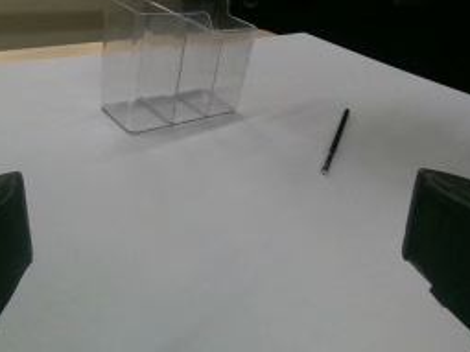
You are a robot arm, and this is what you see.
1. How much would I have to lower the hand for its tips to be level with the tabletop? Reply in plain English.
The fingertips are 105 millimetres off the tabletop.
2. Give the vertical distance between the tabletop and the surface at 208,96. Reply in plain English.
Measured up from the tabletop, the surface at 208,96 is at 25 millimetres.
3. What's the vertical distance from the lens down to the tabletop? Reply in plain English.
The lens's height over the tabletop is 172 millimetres.
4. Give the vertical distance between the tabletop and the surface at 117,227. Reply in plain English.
Measured up from the tabletop, the surface at 117,227 is at 0 millimetres.
